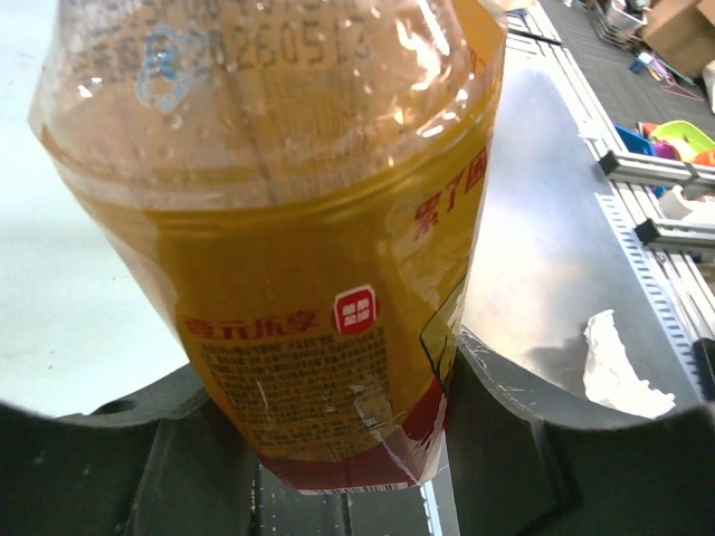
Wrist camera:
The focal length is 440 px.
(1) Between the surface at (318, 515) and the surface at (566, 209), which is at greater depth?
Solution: surface at (566, 209)
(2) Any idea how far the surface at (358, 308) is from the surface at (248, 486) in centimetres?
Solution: 7.1
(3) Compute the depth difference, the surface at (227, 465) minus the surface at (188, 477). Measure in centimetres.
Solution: 2.1
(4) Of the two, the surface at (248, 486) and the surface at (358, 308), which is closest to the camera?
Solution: surface at (358, 308)
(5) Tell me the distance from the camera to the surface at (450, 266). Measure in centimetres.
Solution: 7.2
